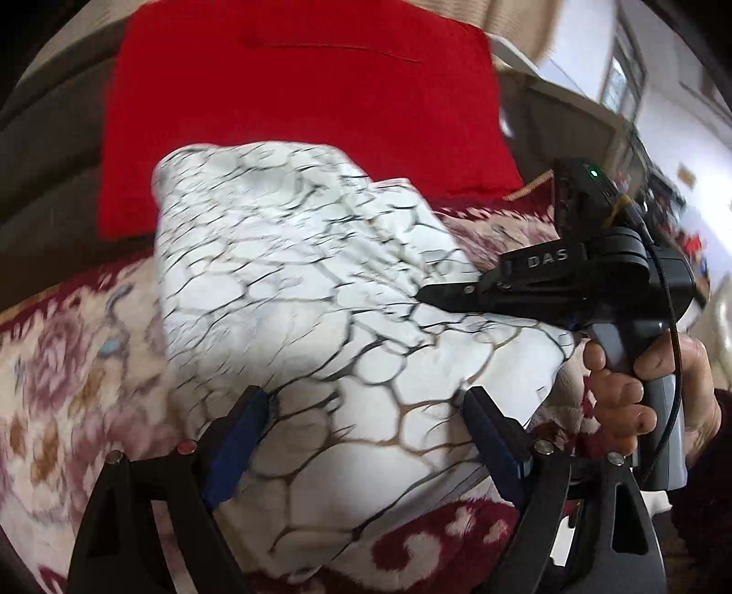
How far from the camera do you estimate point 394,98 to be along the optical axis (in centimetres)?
35.8

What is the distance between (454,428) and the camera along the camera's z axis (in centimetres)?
10.0

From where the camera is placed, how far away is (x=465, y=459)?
0.306 feet

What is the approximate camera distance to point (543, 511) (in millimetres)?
43

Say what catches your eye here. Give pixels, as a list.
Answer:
- small green light (593,173)
- dark sofa (49,123)
- plush floral blanket (64,394)
- window (621,78)

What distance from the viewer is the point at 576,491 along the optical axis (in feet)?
0.171

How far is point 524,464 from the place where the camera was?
0.203 ft

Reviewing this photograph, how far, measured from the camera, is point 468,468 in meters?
0.092
